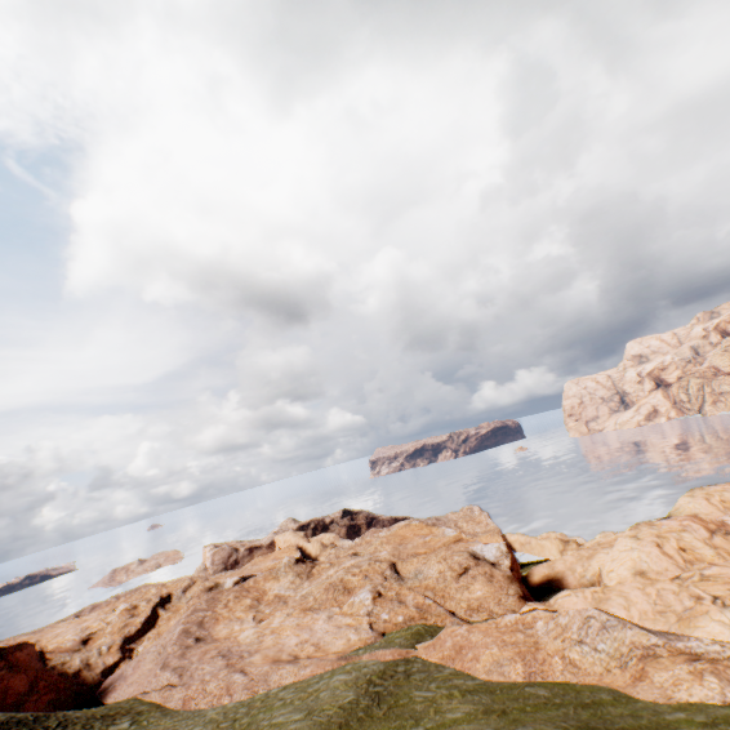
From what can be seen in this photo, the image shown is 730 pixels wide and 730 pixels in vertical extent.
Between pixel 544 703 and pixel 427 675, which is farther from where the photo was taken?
pixel 427 675

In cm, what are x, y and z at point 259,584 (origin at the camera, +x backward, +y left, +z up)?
(-5525, 1439, -3076)

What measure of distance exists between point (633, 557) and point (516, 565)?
12.9 m

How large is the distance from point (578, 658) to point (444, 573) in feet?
76.8

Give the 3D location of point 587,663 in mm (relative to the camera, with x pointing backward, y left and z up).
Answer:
(-18767, -10636, -14430)

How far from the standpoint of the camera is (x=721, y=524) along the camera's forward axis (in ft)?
106

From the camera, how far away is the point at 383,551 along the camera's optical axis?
178 feet

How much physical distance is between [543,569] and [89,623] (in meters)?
64.5

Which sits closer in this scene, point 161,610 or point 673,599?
point 673,599

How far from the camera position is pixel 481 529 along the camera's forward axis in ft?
231

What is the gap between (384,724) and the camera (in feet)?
55.1

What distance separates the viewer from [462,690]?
19.1m

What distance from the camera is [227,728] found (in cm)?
2078

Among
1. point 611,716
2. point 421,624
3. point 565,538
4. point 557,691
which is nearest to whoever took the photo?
point 611,716

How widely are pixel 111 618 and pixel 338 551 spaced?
113 feet

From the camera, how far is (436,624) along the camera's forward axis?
3292 centimetres

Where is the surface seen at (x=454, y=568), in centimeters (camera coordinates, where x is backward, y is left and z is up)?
(-4071, -915, -2105)

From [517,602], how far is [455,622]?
6.78 metres

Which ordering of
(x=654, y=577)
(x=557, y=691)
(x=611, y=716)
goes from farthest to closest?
(x=654, y=577) > (x=557, y=691) > (x=611, y=716)

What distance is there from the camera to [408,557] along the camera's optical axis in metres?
50.0

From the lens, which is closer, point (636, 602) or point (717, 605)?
point (717, 605)

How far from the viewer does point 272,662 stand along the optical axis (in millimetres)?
30379

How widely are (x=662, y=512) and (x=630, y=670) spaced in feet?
230
